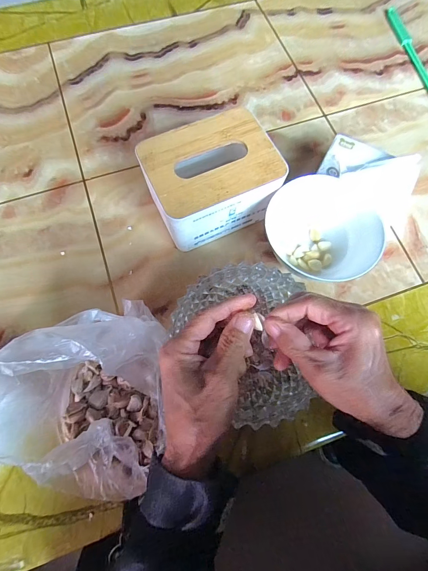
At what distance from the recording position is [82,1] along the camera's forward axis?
587mm

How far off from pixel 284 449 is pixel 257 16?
2.460 feet

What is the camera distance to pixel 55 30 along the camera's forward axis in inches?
22.14

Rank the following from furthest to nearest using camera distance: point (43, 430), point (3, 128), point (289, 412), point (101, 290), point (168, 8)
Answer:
point (168, 8), point (3, 128), point (101, 290), point (289, 412), point (43, 430)

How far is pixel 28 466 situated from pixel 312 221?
39.7 centimetres

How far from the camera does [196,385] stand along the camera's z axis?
0.237 meters

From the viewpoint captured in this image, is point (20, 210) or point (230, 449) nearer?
point (230, 449)

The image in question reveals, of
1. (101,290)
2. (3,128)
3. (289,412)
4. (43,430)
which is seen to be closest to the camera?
(43,430)

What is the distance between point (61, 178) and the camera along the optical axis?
45.2 cm

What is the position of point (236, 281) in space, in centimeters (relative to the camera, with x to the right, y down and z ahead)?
(2.9, -0.5, 39.0)

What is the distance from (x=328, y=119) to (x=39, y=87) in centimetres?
49.9

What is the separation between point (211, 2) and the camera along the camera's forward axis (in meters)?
0.597

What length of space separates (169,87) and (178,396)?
0.519 m

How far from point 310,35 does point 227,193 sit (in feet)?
1.541

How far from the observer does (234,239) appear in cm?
42.5

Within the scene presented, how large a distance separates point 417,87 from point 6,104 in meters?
0.711

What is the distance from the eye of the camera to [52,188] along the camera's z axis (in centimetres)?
44.8

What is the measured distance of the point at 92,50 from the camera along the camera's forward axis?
0.545m

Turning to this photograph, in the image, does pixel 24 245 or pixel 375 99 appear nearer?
pixel 24 245

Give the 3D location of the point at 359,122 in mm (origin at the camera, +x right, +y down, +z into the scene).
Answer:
(242, -272, 498)

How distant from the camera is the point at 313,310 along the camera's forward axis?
24.9cm

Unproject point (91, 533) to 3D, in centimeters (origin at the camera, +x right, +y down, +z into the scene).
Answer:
(-13.0, 26.3, 31.7)
